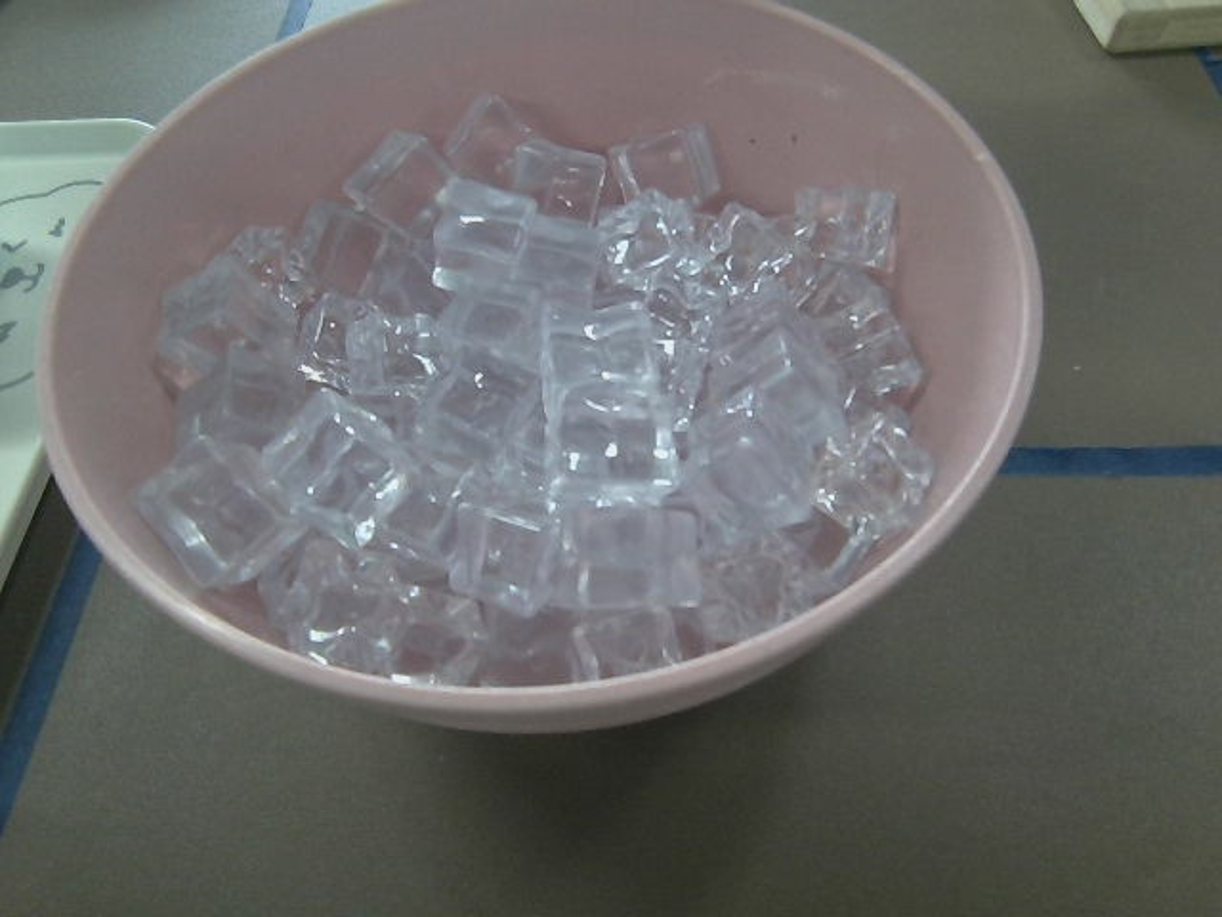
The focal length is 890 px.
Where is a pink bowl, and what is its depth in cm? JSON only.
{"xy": [804, 106], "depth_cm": 23.2}
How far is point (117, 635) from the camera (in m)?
0.24
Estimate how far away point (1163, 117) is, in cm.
34.7
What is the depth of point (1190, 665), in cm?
22.8
